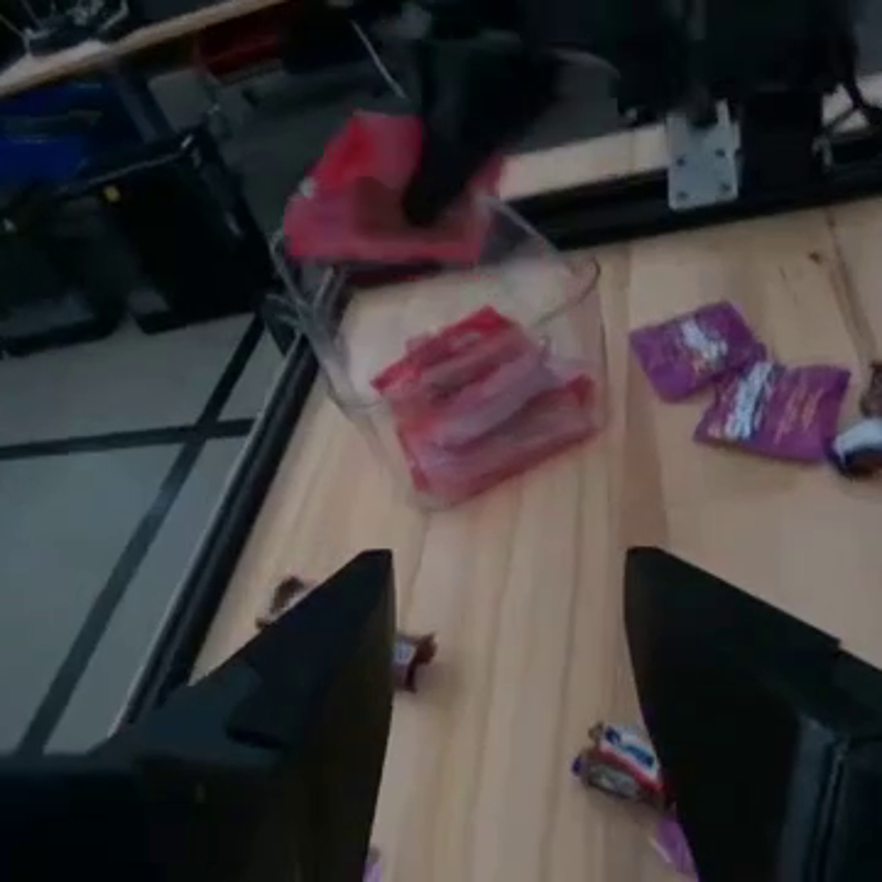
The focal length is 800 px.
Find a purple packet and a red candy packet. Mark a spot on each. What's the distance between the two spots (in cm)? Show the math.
Purple packet: at (701, 344), depth ≈ 51.0 cm
Red candy packet: at (349, 229), depth ≈ 34.1 cm
Offset across the image ≈ 21.2 cm
Depth offset = 51.0 - 34.1 = 16.9 cm
Straight-line distance = √(offset across the image² + depth offset²) = √(21.2² + 16.9²) = 27.1 cm
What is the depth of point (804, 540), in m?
0.40
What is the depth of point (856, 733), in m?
0.06
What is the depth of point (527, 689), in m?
0.39
